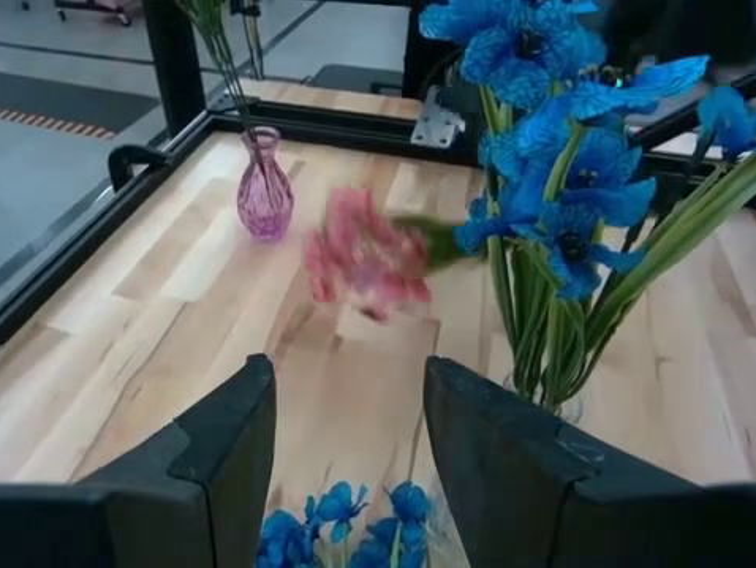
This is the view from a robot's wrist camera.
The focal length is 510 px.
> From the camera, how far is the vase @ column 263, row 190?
Roughly 522 mm from the viewpoint.
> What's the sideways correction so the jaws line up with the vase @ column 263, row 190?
Something like 54 mm left.
